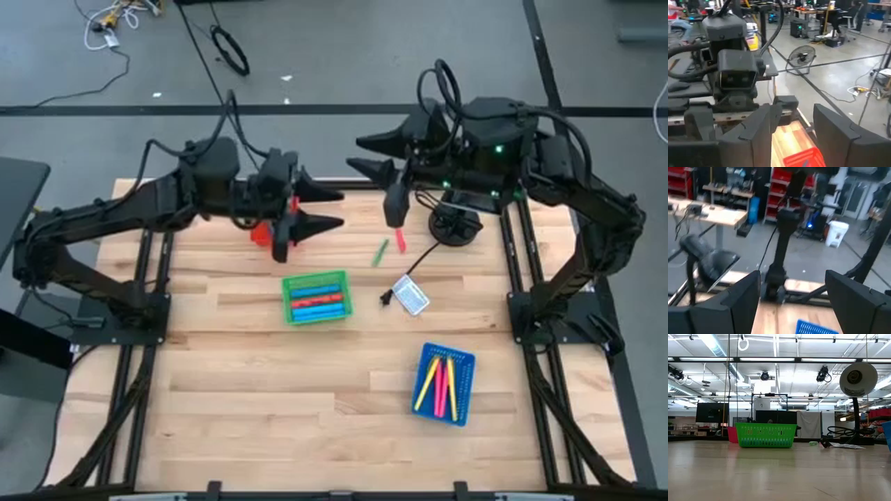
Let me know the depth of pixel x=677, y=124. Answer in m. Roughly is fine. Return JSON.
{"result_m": 0.2}

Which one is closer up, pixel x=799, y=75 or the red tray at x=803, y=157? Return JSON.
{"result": "red tray at x=803, y=157"}

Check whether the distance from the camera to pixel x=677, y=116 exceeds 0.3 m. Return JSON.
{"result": false}

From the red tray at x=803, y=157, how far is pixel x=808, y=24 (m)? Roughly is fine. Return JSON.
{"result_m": 5.2}

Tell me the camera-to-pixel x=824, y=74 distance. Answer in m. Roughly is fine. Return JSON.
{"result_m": 3.0}

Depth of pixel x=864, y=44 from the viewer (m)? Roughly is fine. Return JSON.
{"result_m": 4.7}

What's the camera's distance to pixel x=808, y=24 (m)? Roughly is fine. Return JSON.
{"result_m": 5.2}

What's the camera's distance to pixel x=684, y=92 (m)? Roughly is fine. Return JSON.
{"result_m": 0.9}

